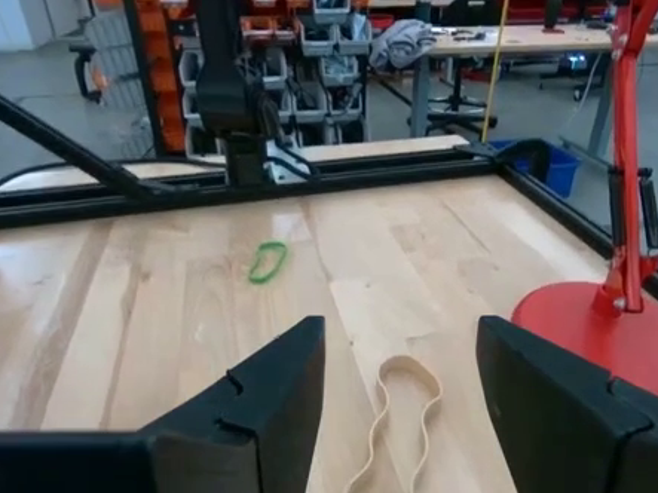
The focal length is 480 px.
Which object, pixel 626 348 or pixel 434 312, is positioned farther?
pixel 434 312

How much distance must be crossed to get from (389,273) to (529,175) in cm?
29.5

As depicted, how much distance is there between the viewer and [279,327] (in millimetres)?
425

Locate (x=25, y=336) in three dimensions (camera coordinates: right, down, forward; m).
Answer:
(-0.263, 0.078, 0.427)

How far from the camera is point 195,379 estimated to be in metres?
0.377

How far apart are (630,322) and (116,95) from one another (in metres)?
2.672

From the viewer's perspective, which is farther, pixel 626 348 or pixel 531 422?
pixel 626 348

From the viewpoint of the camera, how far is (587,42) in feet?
7.532

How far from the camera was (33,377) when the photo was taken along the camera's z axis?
384 mm

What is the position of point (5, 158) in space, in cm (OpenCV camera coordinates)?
(-193.9, -53.0, 296.5)

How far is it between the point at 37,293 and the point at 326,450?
1.112 ft

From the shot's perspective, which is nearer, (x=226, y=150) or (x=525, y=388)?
(x=525, y=388)

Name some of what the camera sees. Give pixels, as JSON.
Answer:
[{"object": "small green band", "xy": [268, 260]}]

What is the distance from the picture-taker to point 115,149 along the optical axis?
9.172ft

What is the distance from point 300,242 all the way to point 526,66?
513.9 cm

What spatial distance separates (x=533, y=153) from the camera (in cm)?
69.3

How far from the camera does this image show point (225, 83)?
56.4 centimetres

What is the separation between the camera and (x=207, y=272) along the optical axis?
504 mm
